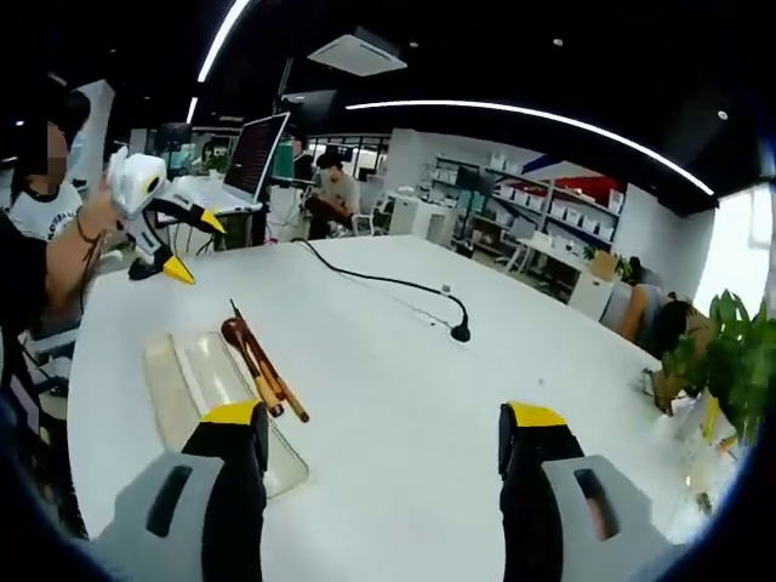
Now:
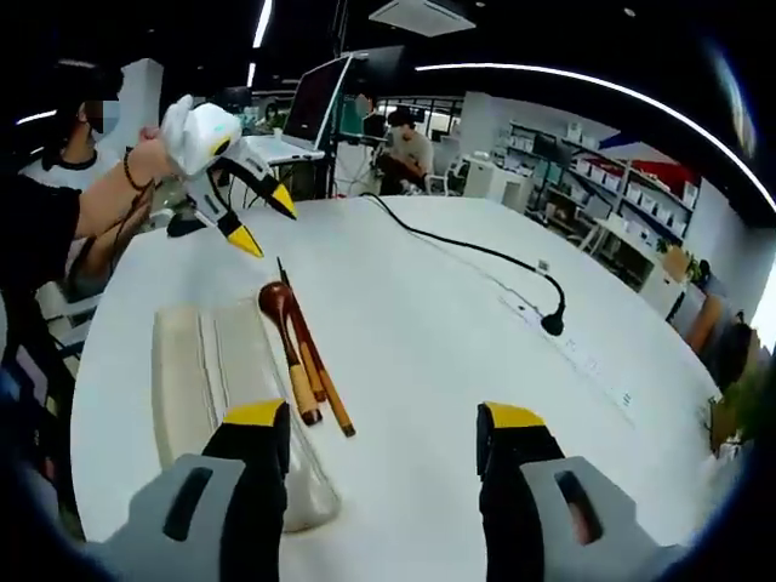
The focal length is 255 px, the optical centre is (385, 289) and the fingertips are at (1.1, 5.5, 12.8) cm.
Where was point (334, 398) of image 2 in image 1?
[290, 396]
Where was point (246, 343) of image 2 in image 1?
[217, 365]
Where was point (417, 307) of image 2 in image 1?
[345, 330]
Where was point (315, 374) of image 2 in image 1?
[274, 381]
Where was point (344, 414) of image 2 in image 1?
[299, 406]
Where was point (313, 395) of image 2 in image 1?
[275, 396]
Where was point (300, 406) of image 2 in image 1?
[266, 404]
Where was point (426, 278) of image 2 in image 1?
[351, 308]
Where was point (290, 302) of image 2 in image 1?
[246, 333]
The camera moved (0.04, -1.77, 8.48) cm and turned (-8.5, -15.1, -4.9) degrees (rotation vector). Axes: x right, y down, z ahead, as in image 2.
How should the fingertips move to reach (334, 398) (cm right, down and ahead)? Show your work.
Same point in image 1: (290, 396)
Lens distortion: too large to triangulate
Depth by eye ≈ 18.7 cm
Right of the camera ≈ -4.1 cm
Down from the camera ≈ 8.6 cm
Offset = (right, down, depth) − fingertips = (-4.1, 8.6, 18.7) − (1.1, 5.5, 12.8) = (-5.2, 3.1, 5.9) cm
Is that point where the fingertips would close? no
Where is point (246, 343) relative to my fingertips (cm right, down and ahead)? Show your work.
Same point in image 1: (217, 365)
Lens distortion: too large to triangulate
Depth by eye ≈ 21.8 cm
Right of the camera ≈ -13.5 cm
Down from the camera ≈ 5.2 cm
Offset = (right, down, depth) − fingertips = (-13.5, 5.2, 21.8) − (1.1, 5.5, 12.8) = (-14.6, -0.3, 9.0) cm
Is that point where the fingertips would close? no
